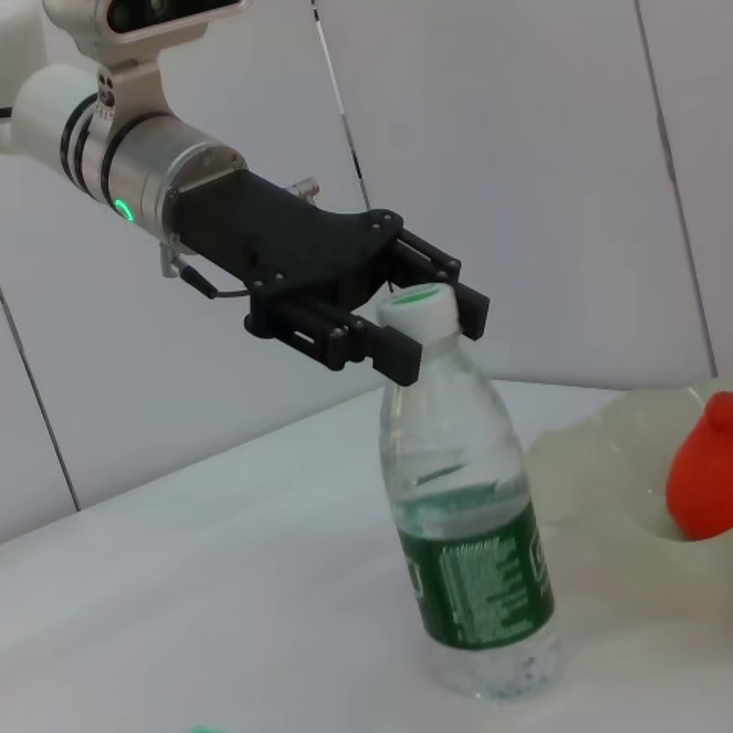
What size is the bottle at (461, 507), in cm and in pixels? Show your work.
Real span ~ 18.1 cm
Endpoints: (414, 287), (503, 699)
Span in pixels = sqrt((503 - 414)**2 + (699 - 287)**2) = 422 px
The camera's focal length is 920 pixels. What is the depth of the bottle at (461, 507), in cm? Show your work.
Depth = focal length * real span / span in pixels = 920 * 18.1 / 422 = 39.5 cm
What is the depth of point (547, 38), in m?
0.740
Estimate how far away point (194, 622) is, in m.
0.572
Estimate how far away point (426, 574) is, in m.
0.402
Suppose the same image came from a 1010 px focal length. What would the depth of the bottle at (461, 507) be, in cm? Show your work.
Depth = focal length * real span / span in pixels = 1010 * 18.1 / 422 = 43.3 cm
